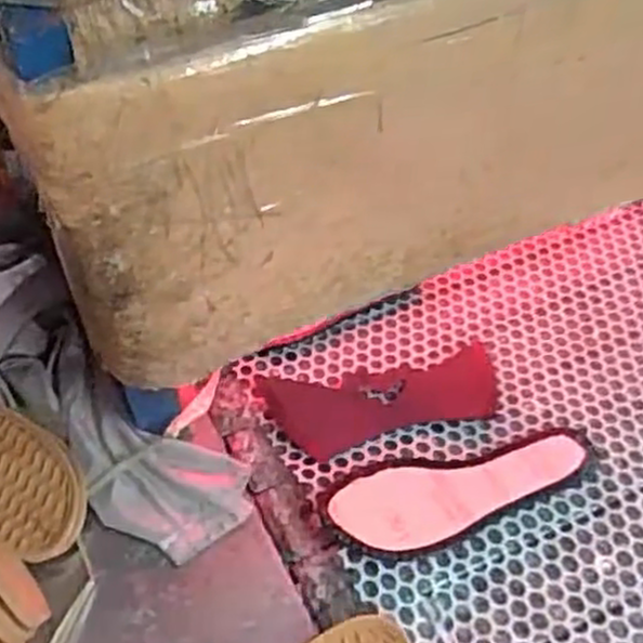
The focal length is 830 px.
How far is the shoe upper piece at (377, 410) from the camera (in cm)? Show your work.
Edges: (269, 416), (497, 379)
Physical size ≈ 20.9 cm
Size in the image = √((497 − 269)² + (416 − 379)²) = 231 px
Distance = focal length × physical size / size in the image = 830 × 20.9 / 231 = 75.1 cm
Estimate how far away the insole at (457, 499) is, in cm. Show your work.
Edges: (325, 513), (588, 458)
Physical size ≈ 21.5 cm
Size in the image = √((588 − 325)² + (513 − 458)²) = 269 px
Distance = focal length × physical size / size in the image = 830 × 21.5 / 269 = 66.3 cm
